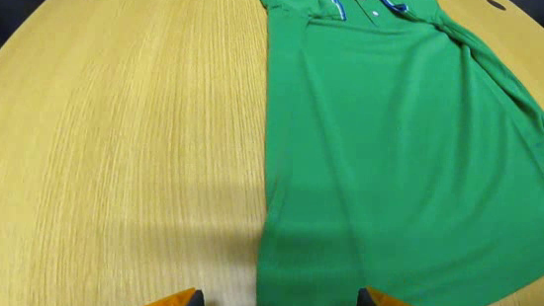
Q1. For this photo, is the table located at x=95, y=147 or the point at x=367, y=1 closer to the camera?
A1. table located at x=95, y=147

Q2. which is nearer, the point at x=241, y=200 or the point at x=230, y=53
A2. point at x=241, y=200

Q3. Which sits further from the lens, the point at x=329, y=289 or the point at x=169, y=211?
A3. point at x=169, y=211

